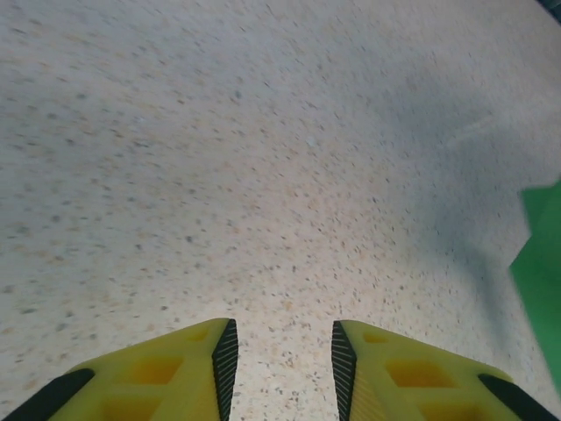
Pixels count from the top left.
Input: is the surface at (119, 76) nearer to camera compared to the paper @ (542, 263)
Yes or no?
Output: yes
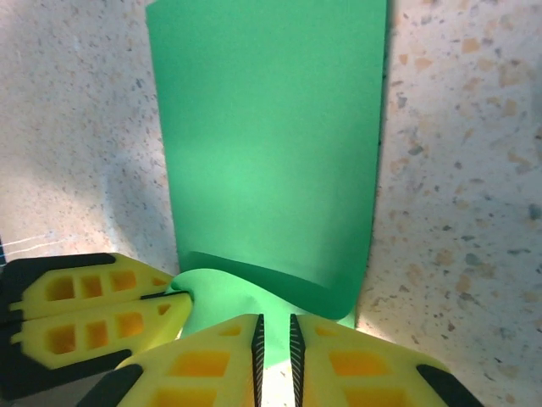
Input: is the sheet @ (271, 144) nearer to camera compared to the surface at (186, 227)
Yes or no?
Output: yes
